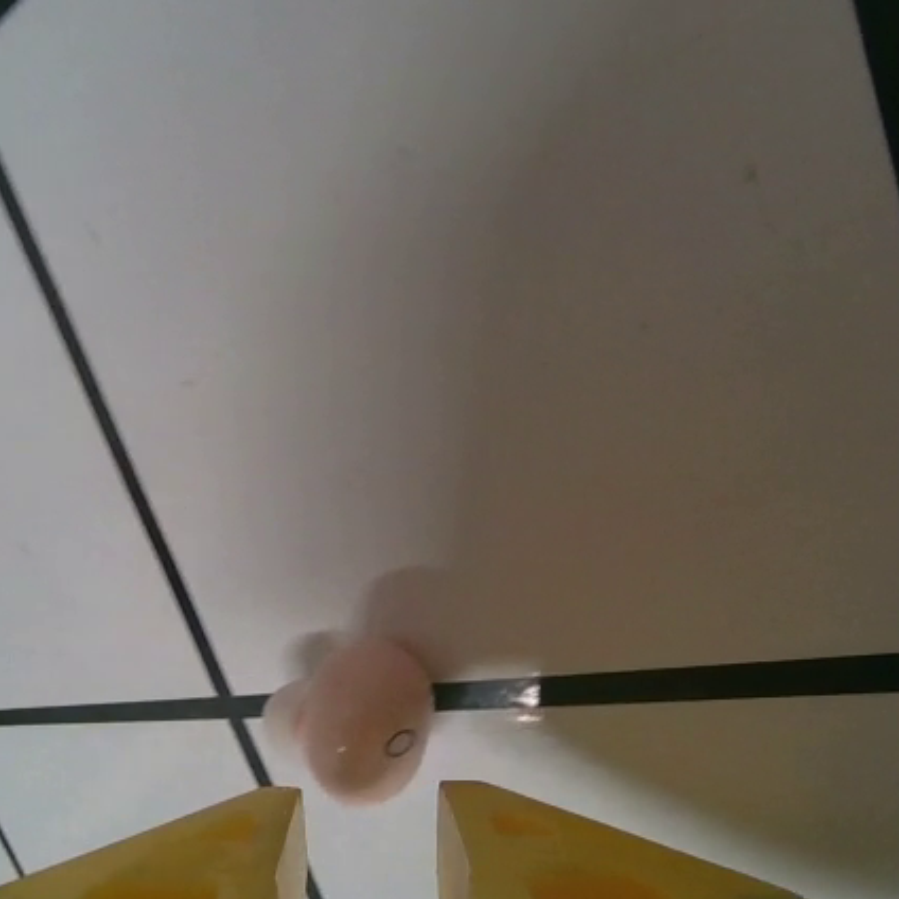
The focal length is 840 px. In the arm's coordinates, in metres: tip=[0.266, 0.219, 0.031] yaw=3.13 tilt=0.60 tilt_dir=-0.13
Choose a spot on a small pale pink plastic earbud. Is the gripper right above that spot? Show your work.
Small pale pink plastic earbud: pixel (357, 719)
Going straight down, the gripper lands at: (411, 784)
Error right in the image ≈ -0.006 m
Error up in the image ≈ 0.008 m
Image right, in the arm's axes = (cos(yaw), sin(yaw)) = (cos(3.13), sin(3.13)) = (-1.000, 0.012)
Image up, in the arm's axes = (-sin(yaw), cos(yaw)) = (-0.012, -1.000)
Move = error right * image right + error up * image up = -0.006 * (-1.000, 0.012) + 0.008 * (-0.012, -1.000) = (0.006, -0.008) m
New position = tip + move = (0.266, 0.219) + (0.006, -0.008) = (0.272, 0.211) m
Distance to move = sqrt(0.006^2 + (-0.008)^2) = 0.010 m
Lined up (within 0.02 m)? 0.010 < 0.02, so yes
